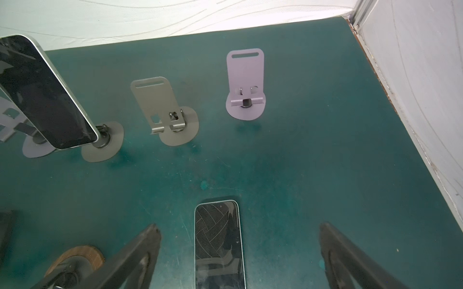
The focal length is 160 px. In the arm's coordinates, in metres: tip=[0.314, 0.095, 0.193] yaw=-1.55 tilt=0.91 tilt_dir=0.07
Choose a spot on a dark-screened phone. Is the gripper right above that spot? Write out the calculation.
Dark-screened phone: at (219, 245)
Where the gripper would land: (245, 226)
Gap right in the picture ≈ -0.040 m
Gap up in the picture ≈ -0.024 m
Picture right, in the arm's axes = (cos(yaw), sin(yaw)) = (cos(-1.55), sin(-1.55)) = (0.021, -1.000)
Picture up, in the arm's axes = (-sin(yaw), cos(yaw)) = (1.000, 0.021)
Move = gap right × picture right + gap up × picture up = -0.040 × (0.021, -1.000) + (-0.024) × (1.000, 0.021) = (-0.025, 0.039) m
Target = tip + move = (0.314, 0.095) + (-0.025, 0.039) = (0.289, 0.134) m
Length of the move = √((-0.025)² + 0.039²) = 0.046 m
Lined up (within 0.02 m)? 0.046 ≥ 0.02, so no
